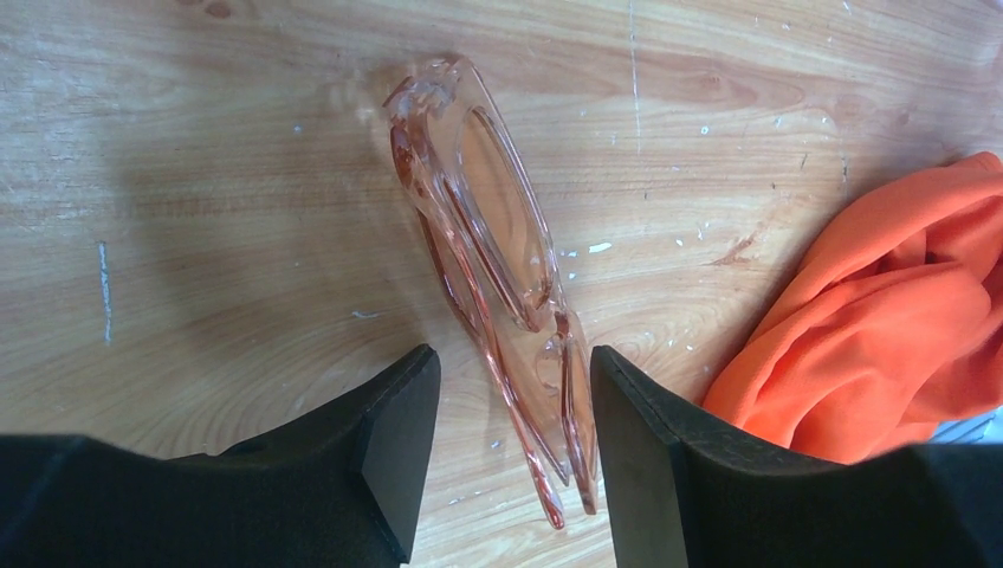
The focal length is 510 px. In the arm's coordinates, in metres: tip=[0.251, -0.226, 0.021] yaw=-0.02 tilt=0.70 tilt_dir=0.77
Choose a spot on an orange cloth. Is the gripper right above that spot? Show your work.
Orange cloth: at (868, 361)
Going straight down, the gripper lands at: (498, 343)
Error right in the picture ~ 0.164 m
Error up in the picture ~ -0.036 m
Picture right, in the arm's axes = (cos(yaw), sin(yaw)) = (cos(-0.02), sin(-0.02)) = (1.000, -0.020)
Picture up, in the arm's axes = (-sin(yaw), cos(yaw)) = (0.020, 1.000)
Move = error right * picture right + error up * picture up = 0.164 * (1.000, -0.020) + (-0.036) * (0.020, 1.000) = (0.163, -0.039) m
Target = tip + move = (0.251, -0.226) + (0.163, -0.039) = (0.414, -0.265) m
Length of the move = sqrt(0.163**2 + (-0.039)**2) = 0.168 m
Lined up (within 0.02 m)? 0.168 >= 0.02, so no
